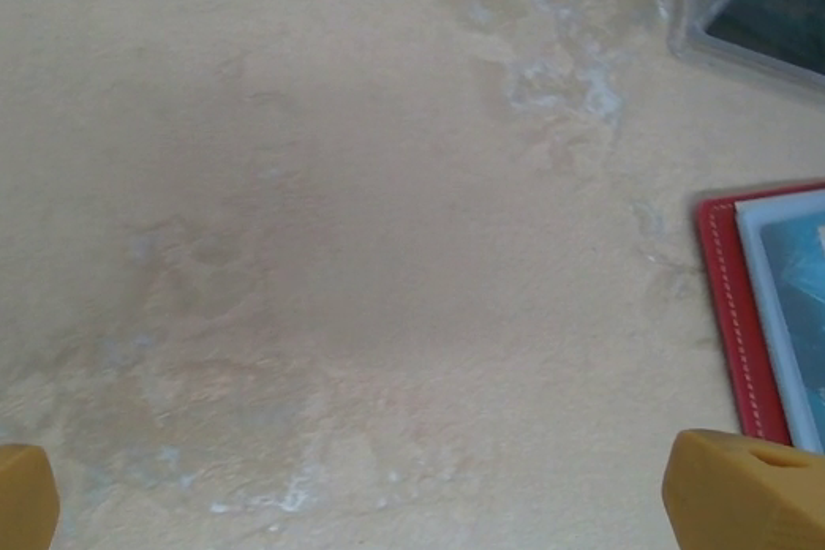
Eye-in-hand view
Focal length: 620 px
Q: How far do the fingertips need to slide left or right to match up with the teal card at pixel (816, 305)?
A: 0.151 metres right to line up with the teal card at pixel (816, 305).
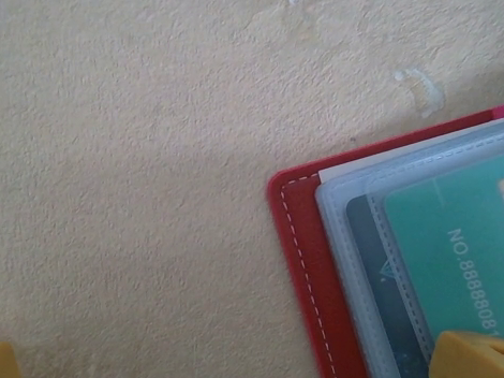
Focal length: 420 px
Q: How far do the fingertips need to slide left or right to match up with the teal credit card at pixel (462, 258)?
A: 0.054 metres right to line up with the teal credit card at pixel (462, 258).
